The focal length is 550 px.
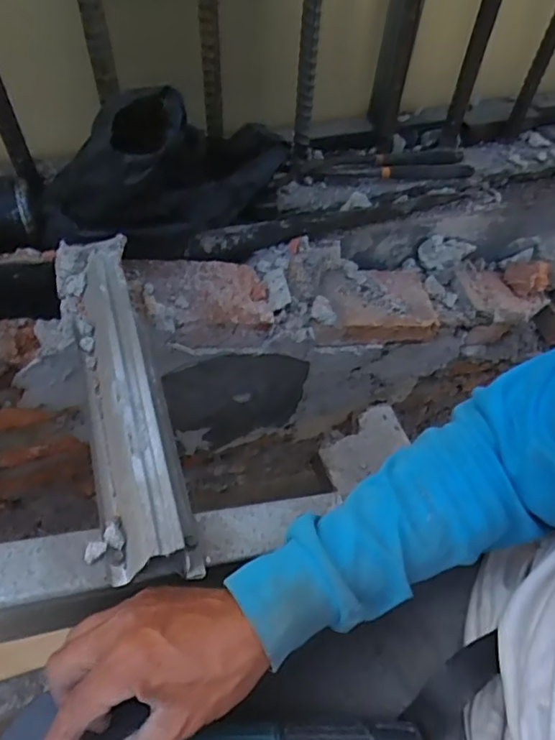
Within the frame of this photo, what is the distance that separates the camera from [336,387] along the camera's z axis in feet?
2.416

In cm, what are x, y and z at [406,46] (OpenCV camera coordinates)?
(14.8, -37.1, 63.4)

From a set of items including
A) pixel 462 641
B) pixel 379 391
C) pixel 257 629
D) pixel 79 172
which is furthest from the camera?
pixel 379 391

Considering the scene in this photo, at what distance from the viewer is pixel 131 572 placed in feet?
1.179

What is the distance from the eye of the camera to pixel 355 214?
64.3cm

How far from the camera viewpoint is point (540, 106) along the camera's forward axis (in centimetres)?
80.8

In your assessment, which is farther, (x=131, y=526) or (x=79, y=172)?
(x=79, y=172)

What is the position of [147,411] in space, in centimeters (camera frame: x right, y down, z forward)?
(-9.4, 3.0, 40.0)

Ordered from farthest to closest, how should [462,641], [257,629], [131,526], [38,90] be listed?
1. [38,90]
2. [462,641]
3. [131,526]
4. [257,629]

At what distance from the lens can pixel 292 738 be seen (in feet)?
1.193

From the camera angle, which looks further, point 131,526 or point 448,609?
point 448,609

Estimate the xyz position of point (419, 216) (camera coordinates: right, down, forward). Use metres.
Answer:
(0.182, -0.196, 0.707)

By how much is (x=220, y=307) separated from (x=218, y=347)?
4.6 cm

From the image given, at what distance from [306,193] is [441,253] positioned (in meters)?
0.203

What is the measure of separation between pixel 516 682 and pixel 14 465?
0.556 metres

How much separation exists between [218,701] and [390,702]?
164 mm

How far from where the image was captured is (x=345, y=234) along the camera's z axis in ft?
2.272

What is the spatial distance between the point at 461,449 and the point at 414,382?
0.437 meters

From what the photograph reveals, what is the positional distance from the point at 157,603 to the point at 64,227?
1.238 feet

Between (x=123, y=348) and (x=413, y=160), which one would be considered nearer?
(x=123, y=348)

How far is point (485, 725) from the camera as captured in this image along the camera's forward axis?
393 millimetres

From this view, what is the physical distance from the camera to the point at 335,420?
32.44 inches

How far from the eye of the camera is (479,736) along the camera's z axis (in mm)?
390
